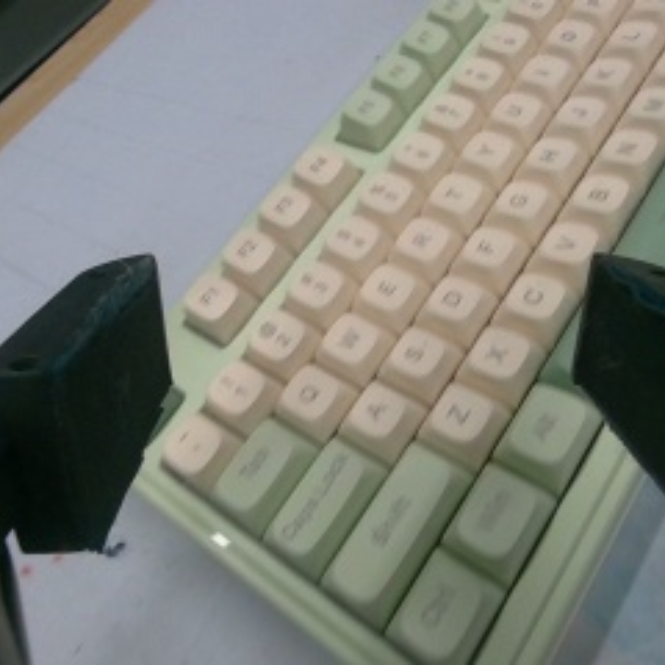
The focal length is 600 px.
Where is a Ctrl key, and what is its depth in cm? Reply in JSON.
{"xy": [453, 602], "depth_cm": 12.6}
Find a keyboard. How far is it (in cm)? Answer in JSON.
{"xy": [386, 464], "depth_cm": 14.9}
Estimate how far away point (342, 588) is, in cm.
13.3
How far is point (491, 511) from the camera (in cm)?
13.3
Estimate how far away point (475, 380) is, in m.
0.150
